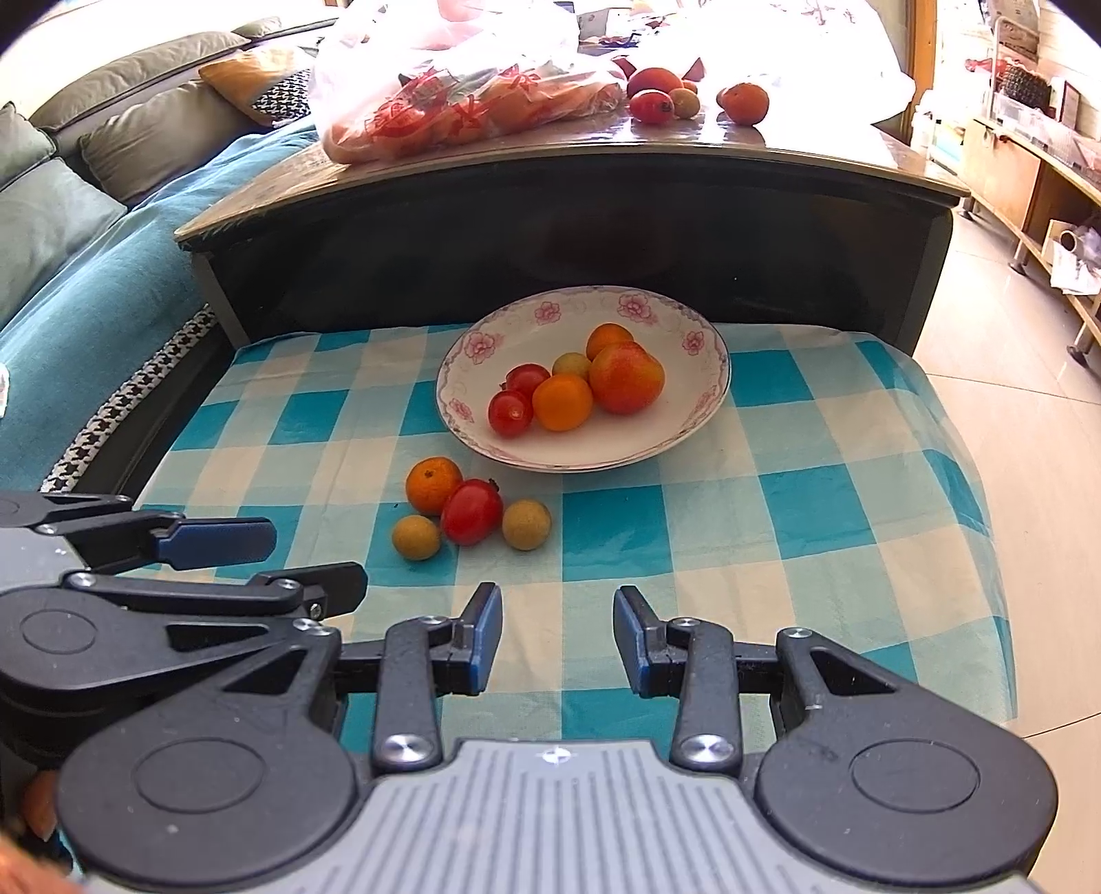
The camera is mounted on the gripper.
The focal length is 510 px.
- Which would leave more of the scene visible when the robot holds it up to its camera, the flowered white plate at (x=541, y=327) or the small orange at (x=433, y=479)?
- the small orange
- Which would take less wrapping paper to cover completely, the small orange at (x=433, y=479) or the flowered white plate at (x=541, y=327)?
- the small orange
